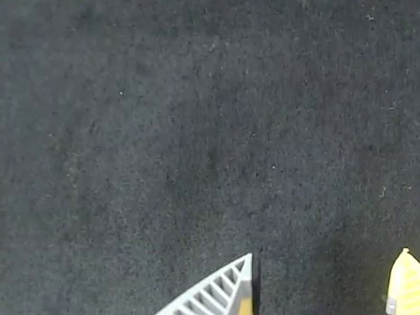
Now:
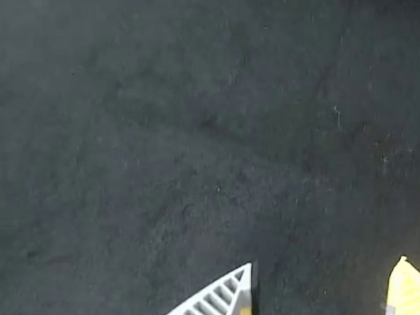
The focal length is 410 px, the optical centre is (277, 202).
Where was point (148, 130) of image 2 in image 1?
[25, 54]
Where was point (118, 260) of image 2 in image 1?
[44, 207]
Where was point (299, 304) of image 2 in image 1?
[249, 188]
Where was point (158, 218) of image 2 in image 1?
[69, 149]
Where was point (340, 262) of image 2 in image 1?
[281, 127]
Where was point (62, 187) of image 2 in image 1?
out of view
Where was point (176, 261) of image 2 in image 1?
[103, 187]
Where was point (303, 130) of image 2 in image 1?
out of view
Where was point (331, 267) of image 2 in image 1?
[272, 137]
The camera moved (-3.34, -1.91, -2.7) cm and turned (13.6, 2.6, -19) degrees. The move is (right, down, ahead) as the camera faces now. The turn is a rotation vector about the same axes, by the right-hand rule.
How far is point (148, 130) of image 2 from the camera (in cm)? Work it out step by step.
Same point in image 1: (25, 54)
Lens distortion: small
With the camera's turn undone = (25, 54) rotated by (-13.6, -2.6, 19) degrees = (63, 82)
Shift in x = 63 - 148 = -85 px
Pixels from centre = 63 - 277 = -214 px
Depth = (focal length * move right - pixels from centre * move ahead) / shift = (410 * (-3.34) - (-214) * (-2.7)) / (-85) = (-1369.4 - 577.8) / (-85) = -1947.2 / (-85) = 22.9 cm
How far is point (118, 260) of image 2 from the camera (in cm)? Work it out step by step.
Same point in image 1: (44, 207)
Lens distortion: small
With the camera's turn undone = (44, 207) rotated by (-13.6, -2.6, 19) degrees = (12, 223)
Shift in x = 12 - 118 = -106 px
Pixels from centre = 12 - 277 = -265 px
Depth = (focal length * move right - pixels from centre * move ahead) / shift = (410 * (-3.34) - (-265) * (-2.7)) / (-106) = (-1369.4 - 715.5) / (-106) = -2084.9 / (-106) = 19.7 cm
